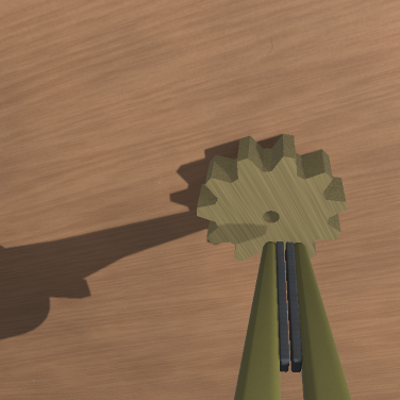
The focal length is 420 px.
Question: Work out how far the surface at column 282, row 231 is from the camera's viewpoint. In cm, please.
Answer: Estimated at 14.4 centimeters.

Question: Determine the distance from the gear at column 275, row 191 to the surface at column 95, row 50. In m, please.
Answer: 0.069 meters

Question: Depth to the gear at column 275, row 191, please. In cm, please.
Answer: Roughly 13.3 centimeters from the viewpoint.

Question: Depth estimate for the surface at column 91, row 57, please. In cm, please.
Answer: The camera is 12.6 centimeters from the surface at column 91, row 57.

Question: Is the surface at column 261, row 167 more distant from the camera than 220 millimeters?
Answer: no

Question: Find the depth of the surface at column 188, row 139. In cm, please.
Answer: It's 14.0 centimeters away.

